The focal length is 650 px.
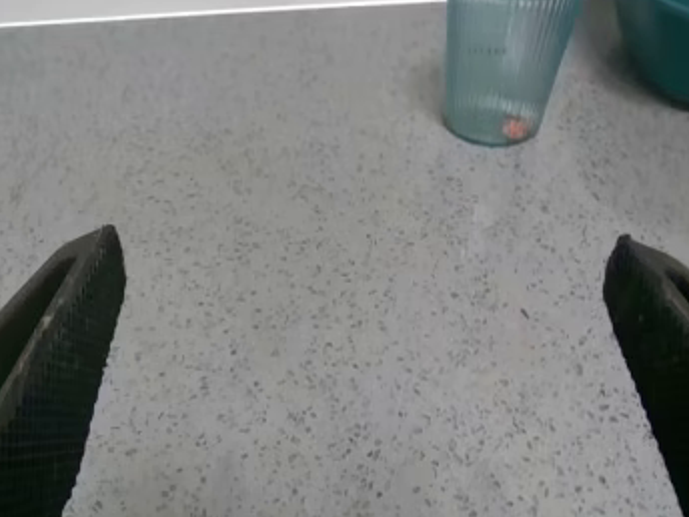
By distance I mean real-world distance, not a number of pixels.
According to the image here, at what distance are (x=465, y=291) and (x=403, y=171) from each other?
116mm

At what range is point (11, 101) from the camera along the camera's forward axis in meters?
0.520

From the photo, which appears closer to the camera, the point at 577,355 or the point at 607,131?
the point at 577,355

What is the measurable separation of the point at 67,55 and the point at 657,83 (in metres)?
0.496

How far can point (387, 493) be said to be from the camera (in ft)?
0.913

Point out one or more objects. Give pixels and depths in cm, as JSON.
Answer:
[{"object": "cup", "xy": [513, 43], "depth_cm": 40.6}]

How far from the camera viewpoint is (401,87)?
1.736ft

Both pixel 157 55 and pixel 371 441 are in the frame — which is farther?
pixel 157 55

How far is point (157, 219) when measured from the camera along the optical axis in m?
0.411

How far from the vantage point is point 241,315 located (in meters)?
0.352

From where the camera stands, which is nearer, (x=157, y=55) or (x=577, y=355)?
(x=577, y=355)

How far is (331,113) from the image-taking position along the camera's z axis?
50.0cm

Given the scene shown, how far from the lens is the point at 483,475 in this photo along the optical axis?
0.936 ft

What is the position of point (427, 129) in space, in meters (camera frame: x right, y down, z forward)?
(0.060, -0.095, 0.484)

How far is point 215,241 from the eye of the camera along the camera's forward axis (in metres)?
0.396

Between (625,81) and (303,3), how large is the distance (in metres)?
0.305

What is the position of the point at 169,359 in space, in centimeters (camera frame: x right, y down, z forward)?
(-9.1, 5.3, 33.0)

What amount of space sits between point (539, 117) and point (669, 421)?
1.276 ft
